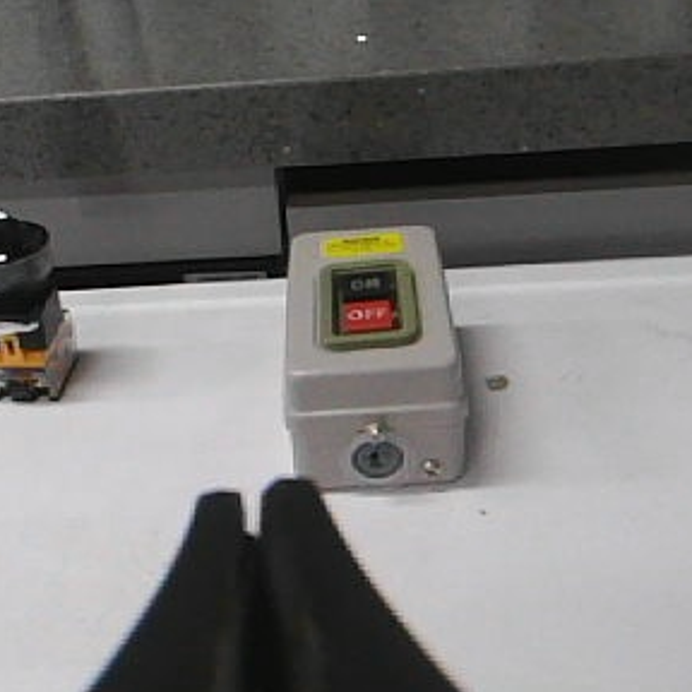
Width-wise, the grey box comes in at 57mm.
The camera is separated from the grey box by 374mm.
